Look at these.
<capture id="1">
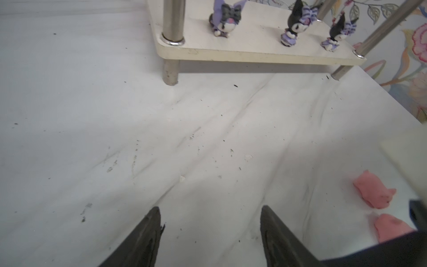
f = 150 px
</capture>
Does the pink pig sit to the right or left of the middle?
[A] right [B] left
A
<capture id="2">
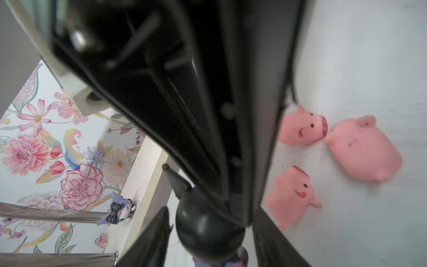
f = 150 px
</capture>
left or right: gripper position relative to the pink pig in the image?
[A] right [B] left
B
